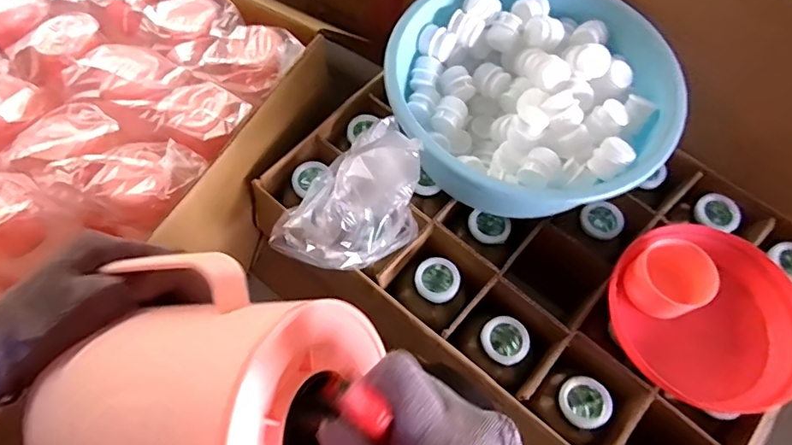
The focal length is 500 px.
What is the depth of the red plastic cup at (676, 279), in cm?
64.8
